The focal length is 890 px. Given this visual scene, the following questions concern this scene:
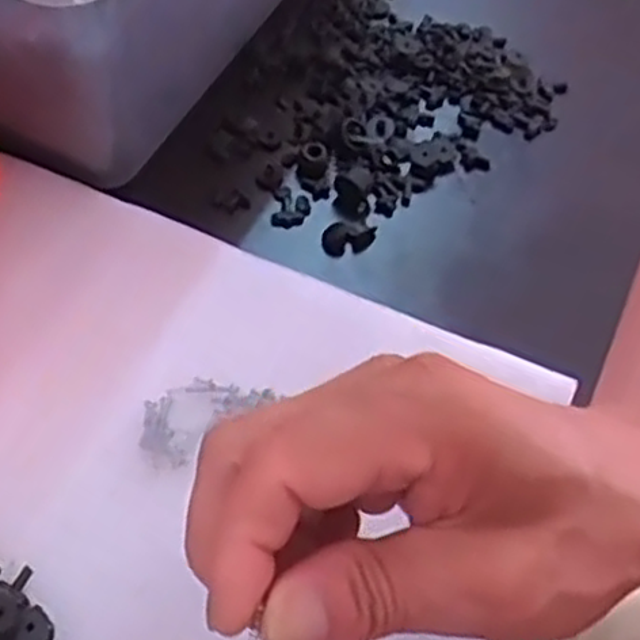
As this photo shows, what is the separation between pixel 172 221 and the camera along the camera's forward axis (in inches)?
15.64

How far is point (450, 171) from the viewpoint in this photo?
43.6 cm

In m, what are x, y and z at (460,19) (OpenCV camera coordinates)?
(0.076, -0.165, 0.490)

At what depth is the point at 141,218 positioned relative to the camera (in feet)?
1.305

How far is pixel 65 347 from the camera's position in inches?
14.14

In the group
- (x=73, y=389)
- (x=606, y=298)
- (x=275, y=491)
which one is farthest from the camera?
(x=606, y=298)

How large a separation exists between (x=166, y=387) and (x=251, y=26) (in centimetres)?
21.3

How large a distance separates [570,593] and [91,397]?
19.6 centimetres

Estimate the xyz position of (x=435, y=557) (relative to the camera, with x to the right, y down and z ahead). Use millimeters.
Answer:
(27, 57, 224)

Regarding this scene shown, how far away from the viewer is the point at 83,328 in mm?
364

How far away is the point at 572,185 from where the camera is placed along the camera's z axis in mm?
444

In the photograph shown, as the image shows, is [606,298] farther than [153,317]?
Yes

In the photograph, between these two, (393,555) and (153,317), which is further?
(153,317)

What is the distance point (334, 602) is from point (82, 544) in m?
0.135

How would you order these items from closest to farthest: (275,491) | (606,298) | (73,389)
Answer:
1. (275,491)
2. (73,389)
3. (606,298)

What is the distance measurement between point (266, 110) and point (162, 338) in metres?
0.149

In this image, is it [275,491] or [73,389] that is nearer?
[275,491]

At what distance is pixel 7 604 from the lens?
292 mm

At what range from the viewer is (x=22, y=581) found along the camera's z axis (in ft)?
1.022

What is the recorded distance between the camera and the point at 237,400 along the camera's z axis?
34.9cm

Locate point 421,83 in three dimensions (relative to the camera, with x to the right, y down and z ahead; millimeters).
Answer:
(52, -123, 461)

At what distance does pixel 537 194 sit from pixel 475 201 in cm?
3.2

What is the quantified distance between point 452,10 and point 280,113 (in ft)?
0.397
